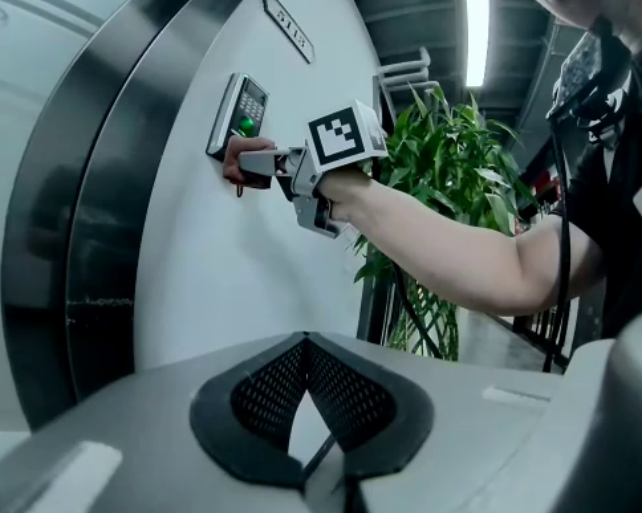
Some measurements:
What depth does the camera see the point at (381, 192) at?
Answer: That's 22.5 cm.
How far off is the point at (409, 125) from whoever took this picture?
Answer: Roughly 61.4 cm.
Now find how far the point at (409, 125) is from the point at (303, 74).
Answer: It's about 41.2 cm.
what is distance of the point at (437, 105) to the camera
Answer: Depth: 181.5 cm.
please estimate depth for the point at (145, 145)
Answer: The depth is 16.8 cm.
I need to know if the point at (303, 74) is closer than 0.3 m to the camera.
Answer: Nope
